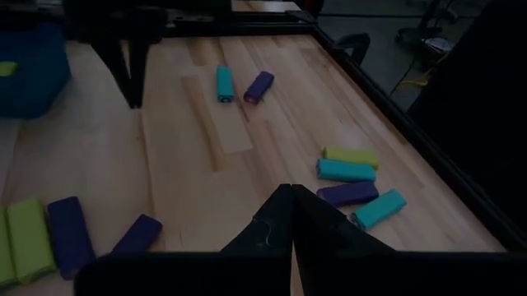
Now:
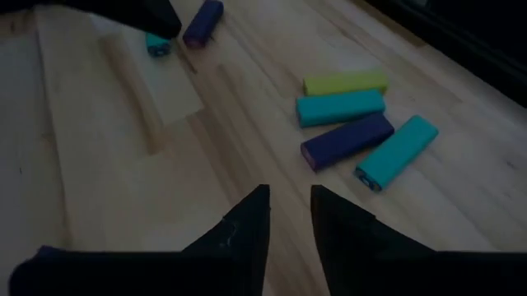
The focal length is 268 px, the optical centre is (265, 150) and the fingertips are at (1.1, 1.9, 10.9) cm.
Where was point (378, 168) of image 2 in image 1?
[366, 216]
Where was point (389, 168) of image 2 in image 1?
[373, 218]
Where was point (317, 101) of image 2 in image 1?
[332, 163]
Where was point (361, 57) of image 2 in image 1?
[364, 141]
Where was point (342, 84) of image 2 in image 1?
[349, 156]
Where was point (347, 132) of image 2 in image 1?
[349, 189]
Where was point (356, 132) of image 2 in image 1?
[355, 190]
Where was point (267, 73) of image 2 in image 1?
[299, 135]
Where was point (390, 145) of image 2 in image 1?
[375, 204]
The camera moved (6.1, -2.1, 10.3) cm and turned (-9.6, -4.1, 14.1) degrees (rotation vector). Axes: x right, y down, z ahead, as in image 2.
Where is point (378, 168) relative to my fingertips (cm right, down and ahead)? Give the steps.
Match in image 1: (366, 216)
Lens distortion: small
With the camera's turn undone = (366, 216) rotated by (9.6, 4.1, -14.1) degrees = (394, 143)
Parallax in y = 143 - 168 = -25 px
Pixels from centre = 143 - 150 = -7 px
Depth = (focal length * move down - pixels from centre * move ahead) / parallax = (268 * (-2.1) - (-7) * 10.3) / (-25) = (-562.8 - (-72.1)) / (-25) = -490.7 / (-25) = 19.6 cm
Right of the camera = (x - centre x) * depth / focal length = (378 - 265) * 19.6 / 268 = 8.3 cm
Down from the camera = (y - centre y) * depth / focal length = (168 - 150) * 19.6 / 268 = 1.3 cm
Offset = (right, down, depth) - fingertips = (8.3, 1.3, 19.6) - (1.1, 1.9, 10.9) = (7.2, -0.6, 8.7) cm
Between the fingers? no
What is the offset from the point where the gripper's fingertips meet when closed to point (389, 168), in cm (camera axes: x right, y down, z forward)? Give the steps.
Match in image 1: (373, 218)
Lens distortion: small
With the camera's turn undone = (373, 218) rotated by (9.6, 4.1, -14.1) degrees = (402, 143)
Parallax in y = 143 - 168 = -25 px
Pixels from centre = 143 - 150 = -7 px
Depth = (focal length * move down - pixels from centre * move ahead) / parallax = (268 * (-2.1) - (-7) * 10.3) / (-25) = (-562.8 - (-72.1)) / (-25) = -490.7 / (-25) = 19.6 cm
Right of the camera = (x - centre x) * depth / focal length = (389 - 265) * 19.6 / 268 = 9.1 cm
Down from the camera = (y - centre y) * depth / focal length = (168 - 150) * 19.6 / 268 = 1.3 cm
Offset = (right, down, depth) - fingertips = (9.1, 1.3, 19.6) - (1.1, 1.9, 10.9) = (8.0, -0.6, 8.7) cm
Between the fingers? no
